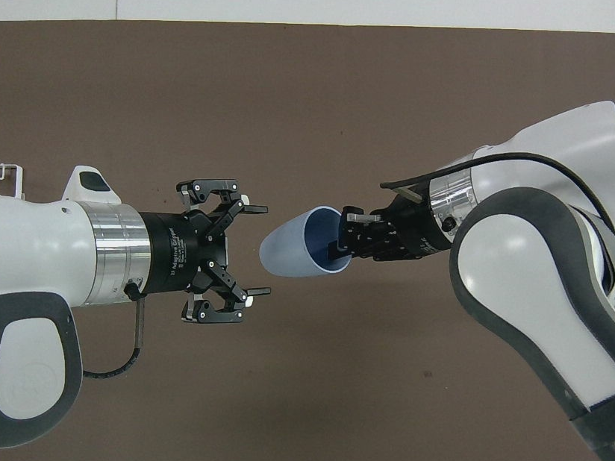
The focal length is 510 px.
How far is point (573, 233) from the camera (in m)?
0.322
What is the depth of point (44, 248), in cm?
36.0
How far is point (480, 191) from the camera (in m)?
0.449
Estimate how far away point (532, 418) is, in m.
0.832
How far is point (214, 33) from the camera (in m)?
0.882
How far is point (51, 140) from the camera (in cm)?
87.1
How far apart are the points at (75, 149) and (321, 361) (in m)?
0.551
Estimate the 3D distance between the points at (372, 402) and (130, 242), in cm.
54.1
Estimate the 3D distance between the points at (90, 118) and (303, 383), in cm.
58.0
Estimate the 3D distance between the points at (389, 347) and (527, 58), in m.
0.554
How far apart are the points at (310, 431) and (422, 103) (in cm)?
58.5
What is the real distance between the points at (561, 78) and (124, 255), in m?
0.798
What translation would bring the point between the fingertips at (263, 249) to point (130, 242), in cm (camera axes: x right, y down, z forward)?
-8.2, -0.2, -17.3
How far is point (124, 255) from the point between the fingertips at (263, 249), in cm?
19.7
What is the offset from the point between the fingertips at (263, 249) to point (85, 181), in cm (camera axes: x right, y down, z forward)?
-13.6, -5.6, -13.9
